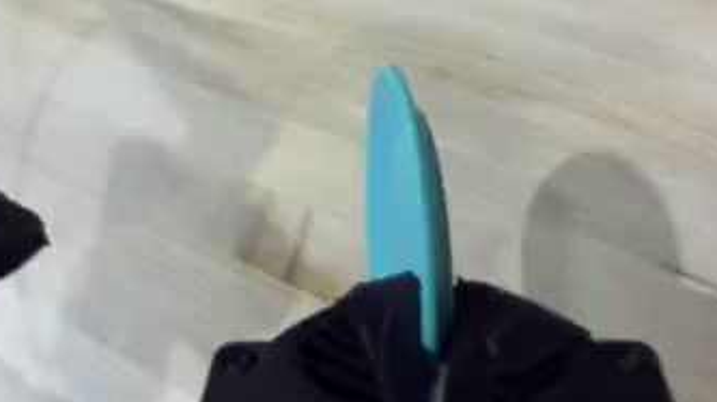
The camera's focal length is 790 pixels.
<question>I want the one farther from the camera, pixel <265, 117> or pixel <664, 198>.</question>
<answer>Pixel <265, 117>.</answer>
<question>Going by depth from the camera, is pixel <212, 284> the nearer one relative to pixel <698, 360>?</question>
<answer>No.</answer>
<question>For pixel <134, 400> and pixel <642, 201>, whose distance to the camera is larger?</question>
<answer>Pixel <134, 400>.</answer>
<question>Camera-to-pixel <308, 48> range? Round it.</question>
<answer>49 centimeters.</answer>
